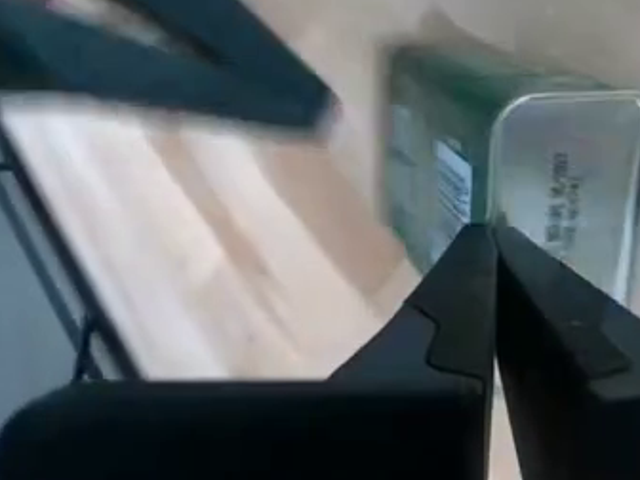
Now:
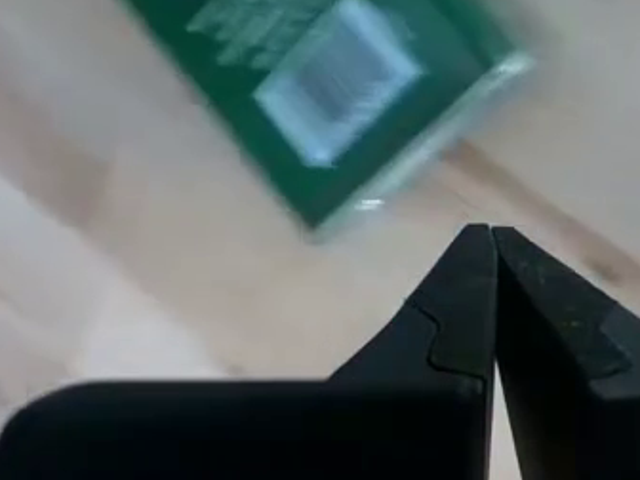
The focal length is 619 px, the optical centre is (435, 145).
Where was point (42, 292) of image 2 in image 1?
[317, 335]
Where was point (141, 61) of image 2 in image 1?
hidden
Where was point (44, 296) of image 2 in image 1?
[318, 339]
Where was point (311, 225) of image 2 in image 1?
hidden
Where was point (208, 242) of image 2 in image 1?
hidden
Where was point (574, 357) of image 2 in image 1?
on the gripper
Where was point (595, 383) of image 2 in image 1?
on the gripper
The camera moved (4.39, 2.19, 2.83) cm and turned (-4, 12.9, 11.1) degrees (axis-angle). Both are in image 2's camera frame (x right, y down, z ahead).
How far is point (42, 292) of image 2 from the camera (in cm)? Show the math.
Same point in image 1: (317, 335)
Lens distortion: small
With the camera's turn undone = (317, 335) rotated by (4, -12.9, -11.1) degrees = (206, 333)
Parallax in x = 206 - 42 = 164 px
Pixels from centre = 206 - 435 = -229 px
Depth = (focal length * move right - pixels from centre * move ahead) / parallax = (619 * 4.39 - (-229) * 2.83) / 164 = (2717.41 - (-648.07)) / 164 = 3365.48 / 164 = 20.5 cm
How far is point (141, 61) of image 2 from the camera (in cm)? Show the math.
Same point in image 1: hidden, so can't triangulate
Depth ≈ 16.9 cm
